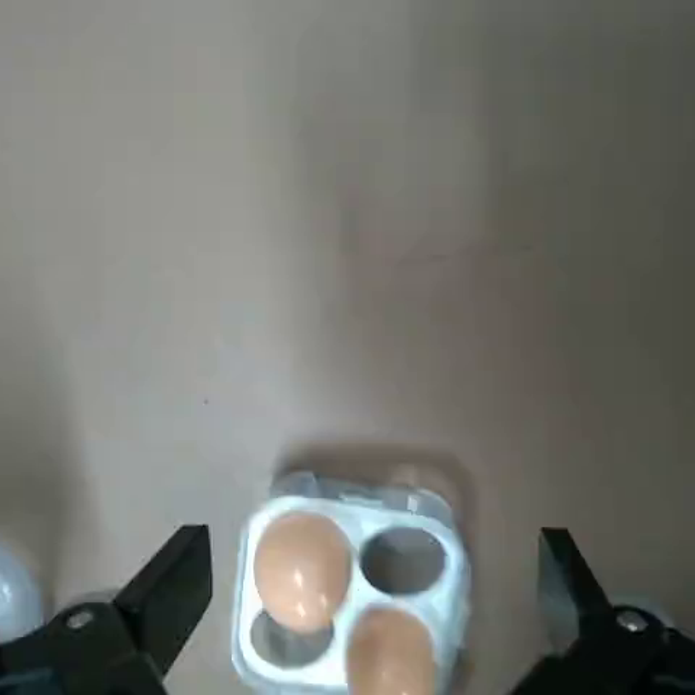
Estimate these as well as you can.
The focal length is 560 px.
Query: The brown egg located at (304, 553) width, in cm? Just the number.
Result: 3.9
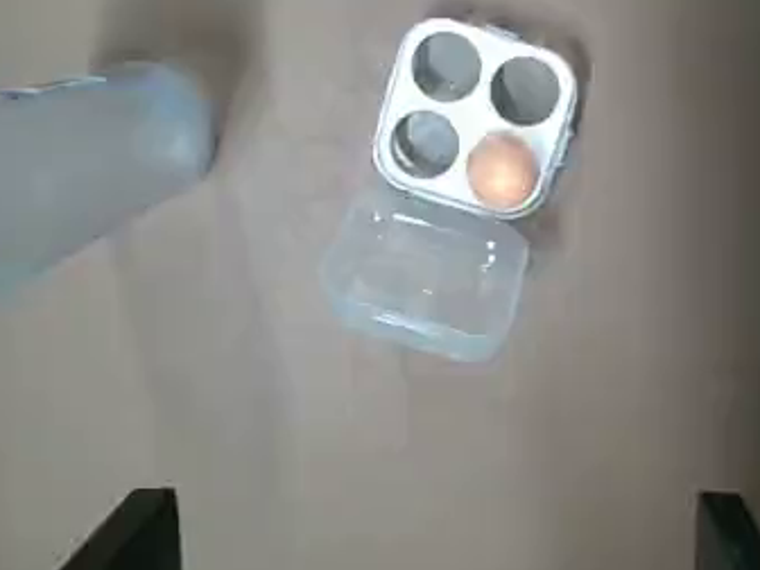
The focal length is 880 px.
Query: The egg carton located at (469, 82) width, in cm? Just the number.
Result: 10.9
